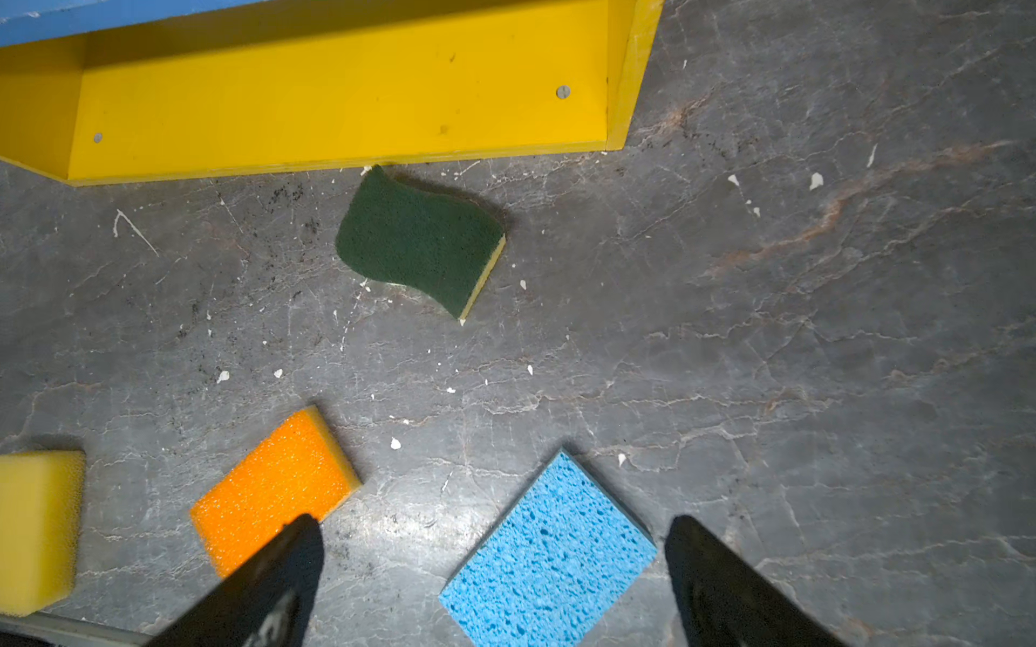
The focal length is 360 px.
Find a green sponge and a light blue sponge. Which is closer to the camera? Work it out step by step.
Green sponge: at (418, 239), depth ≈ 25.2 cm
Light blue sponge: at (566, 553), depth ≈ 22.1 cm
Comparison: 22.1 < 25.2
Closer: light blue sponge
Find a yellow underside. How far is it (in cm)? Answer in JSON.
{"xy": [282, 84], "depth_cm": 30.4}
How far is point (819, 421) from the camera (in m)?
0.217
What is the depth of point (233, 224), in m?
0.313
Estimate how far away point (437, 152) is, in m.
0.273
